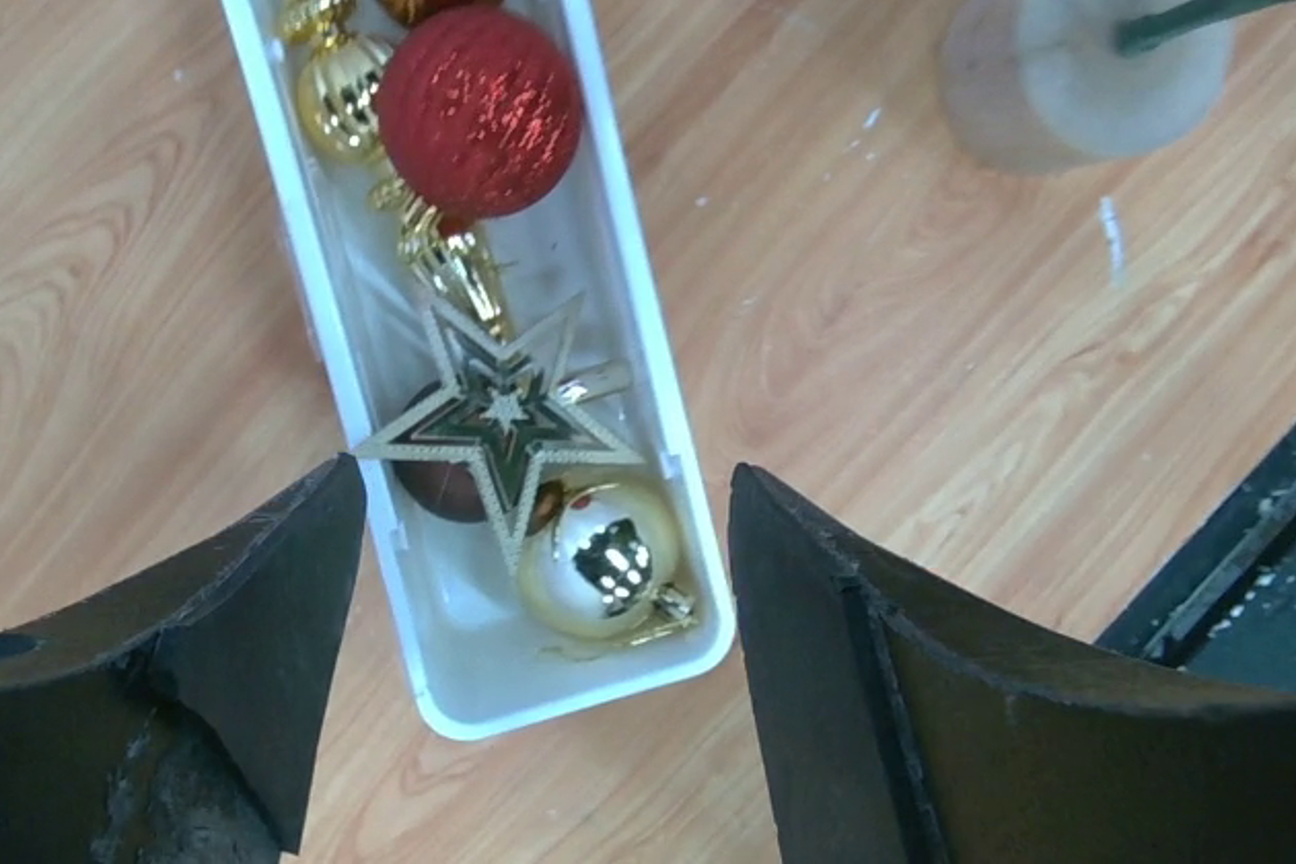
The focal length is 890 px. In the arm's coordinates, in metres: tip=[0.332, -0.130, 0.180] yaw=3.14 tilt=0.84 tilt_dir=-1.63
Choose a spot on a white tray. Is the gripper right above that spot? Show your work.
White tray: pixel (494, 679)
Spot straight below the gripper: (517, 414)
Offset right in the image ≈ -0.006 m
Offset up in the image ≈ -0.086 m
Image right, in the arm's axes = (cos(yaw), sin(yaw)) = (cos(3.14), sin(3.14)) = (-1.000, 0.002)
Image up, in the arm's axes = (-sin(yaw), cos(yaw)) = (-0.002, -1.000)
Move = offset right × image right + offset up × image up = -0.006 × (-1.000, 0.002) + (-0.086) × (-0.002, -1.000) = (0.006, 0.086) m
Goal = tip + move = (0.332, -0.130) + (0.006, 0.086) = (0.338, -0.044) m
Distance to move = √(0.006² + 0.086²) = 0.086 m
Lined up (within 0.02 m)? 0.086 ≥ 0.02, so no
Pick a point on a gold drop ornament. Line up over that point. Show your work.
Gold drop ornament: pixel (338, 81)
Spot straight below the gripper: (517, 414)
Offset right in the image ≈ -0.054 m
Offset up in the image ≈ 0.099 m
Image right, in the arm's axes = (cos(yaw), sin(yaw)) = (cos(3.14), sin(3.14)) = (-1.000, 0.002)
Image up, in the arm's axes = (-sin(yaw), cos(yaw)) = (-0.002, -1.000)
Move = offset right × image right + offset up × image up = -0.054 × (-1.000, 0.002) + 0.099 × (-0.002, -1.000) = (0.054, -0.099) m
Goal = tip + move = (0.332, -0.130) + (0.054, -0.099) = (0.386, -0.229) m
Distance to move = √(0.054² + (-0.099)²) = 0.113 m
Lined up before moving (within 0.02 m)? 0.113 ≥ 0.02, so no
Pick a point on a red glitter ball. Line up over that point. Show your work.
Red glitter ball: pixel (478, 93)
Spot straight below the gripper: (517, 414)
Offset right in the image ≈ -0.012 m
Offset up in the image ≈ 0.087 m
Image right, in the arm's axes = (cos(yaw), sin(yaw)) = (cos(3.14), sin(3.14)) = (-1.000, 0.002)
Image up, in the arm's axes = (-sin(yaw), cos(yaw)) = (-0.002, -1.000)
Move = offset right × image right + offset up × image up = -0.012 × (-1.000, 0.002) + 0.087 × (-0.002, -1.000) = (0.012, -0.087) m
Goal = tip + move = (0.332, -0.130) + (0.012, -0.087) = (0.344, -0.217) m
Distance to move = √(0.012² + (-0.087)²) = 0.088 m
Lined up before moving (within 0.02 m)? 0.088 ≥ 0.02, so no
